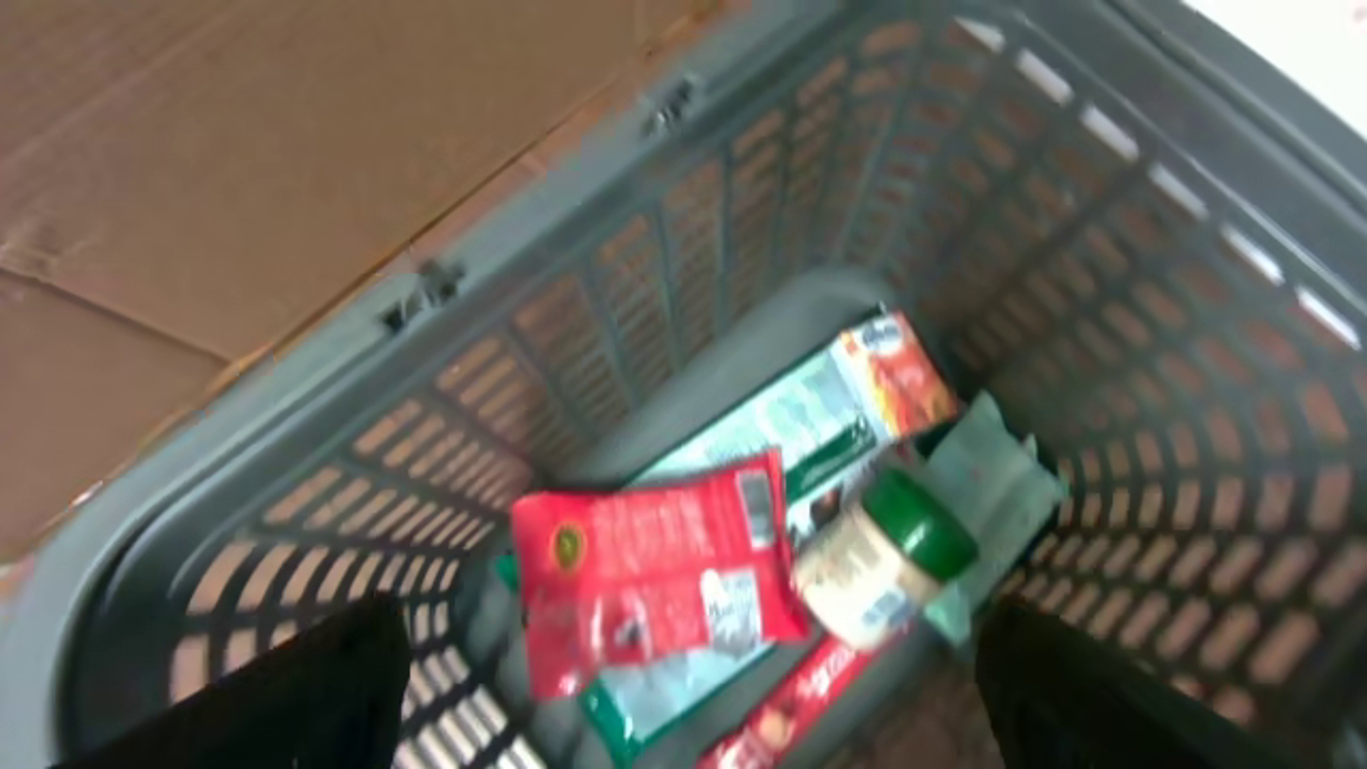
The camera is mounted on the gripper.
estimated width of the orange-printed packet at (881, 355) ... 4.9 centimetres
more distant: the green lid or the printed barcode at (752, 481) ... the printed barcode
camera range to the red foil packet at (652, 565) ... 39.4 centimetres
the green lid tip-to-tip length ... 6.4 centimetres
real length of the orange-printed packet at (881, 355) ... 7.5 centimetres
